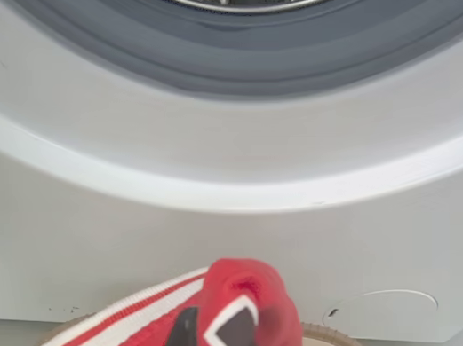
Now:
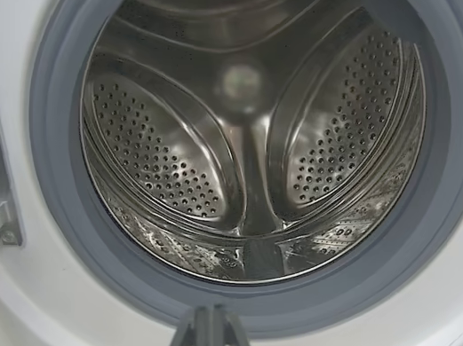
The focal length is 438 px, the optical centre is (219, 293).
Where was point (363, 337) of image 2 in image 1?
[415, 99]
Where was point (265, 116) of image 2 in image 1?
out of view
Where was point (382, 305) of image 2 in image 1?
[462, 38]
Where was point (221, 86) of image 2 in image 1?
out of view
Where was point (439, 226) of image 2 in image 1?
out of view
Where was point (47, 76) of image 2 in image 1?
out of view
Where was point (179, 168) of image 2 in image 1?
out of view
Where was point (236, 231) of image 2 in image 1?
out of view
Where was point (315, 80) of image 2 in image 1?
out of view
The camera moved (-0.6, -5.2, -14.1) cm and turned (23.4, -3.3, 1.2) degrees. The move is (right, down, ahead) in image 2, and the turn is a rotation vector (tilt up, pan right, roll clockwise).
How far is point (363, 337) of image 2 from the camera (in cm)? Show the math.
In image 1: (415, 99)
Lens distortion: small
Without the rotation = (415, 99) rotated by (-23.4, 3.3, -1.2) degrees = (425, 283)
Parallax in x = 425 - 363 = 62 px
Pixels from centre = 425 - 219 = 206 px
Depth = (focal length · move right - pixels from centre · move ahead) / parallax = (438 · (-0.6) - 206 · (-14.1)) / 62 = (-262.8 - (-2904.6)) / 62 = 2641.8 / 62 = 42.6 cm
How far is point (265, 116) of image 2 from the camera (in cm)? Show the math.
In image 1: out of view, so can't triangulate
Estimated depth ≈ 68.3 cm
